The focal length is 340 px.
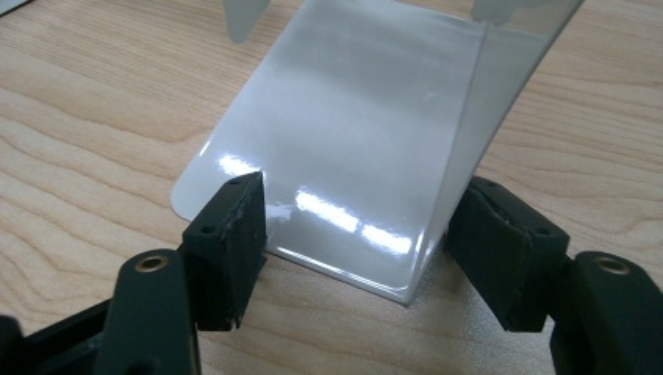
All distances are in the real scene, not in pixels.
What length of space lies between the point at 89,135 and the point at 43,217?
0.115 feet

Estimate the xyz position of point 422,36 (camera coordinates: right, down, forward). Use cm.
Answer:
(4.2, -6.9, 15.6)

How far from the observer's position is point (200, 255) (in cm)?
6.5

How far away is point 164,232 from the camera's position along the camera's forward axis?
0.362ft

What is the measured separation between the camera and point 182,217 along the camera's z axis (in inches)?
4.43

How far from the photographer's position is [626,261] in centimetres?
6.1

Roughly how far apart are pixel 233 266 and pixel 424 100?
102 millimetres

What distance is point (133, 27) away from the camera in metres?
0.161

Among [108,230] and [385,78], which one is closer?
[108,230]

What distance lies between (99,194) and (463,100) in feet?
0.455

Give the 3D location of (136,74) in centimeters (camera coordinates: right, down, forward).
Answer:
(-8.4, -4.9, 14.6)

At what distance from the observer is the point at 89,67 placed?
148 mm

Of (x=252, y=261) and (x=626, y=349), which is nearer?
(x=626, y=349)

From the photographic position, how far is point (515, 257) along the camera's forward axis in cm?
6.8

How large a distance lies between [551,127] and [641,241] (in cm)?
4.8

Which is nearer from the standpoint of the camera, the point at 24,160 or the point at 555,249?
the point at 555,249

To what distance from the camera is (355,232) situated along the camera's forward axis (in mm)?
109

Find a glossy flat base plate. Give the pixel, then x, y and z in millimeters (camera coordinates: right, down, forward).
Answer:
(344, 147), at (5, -15, 126)
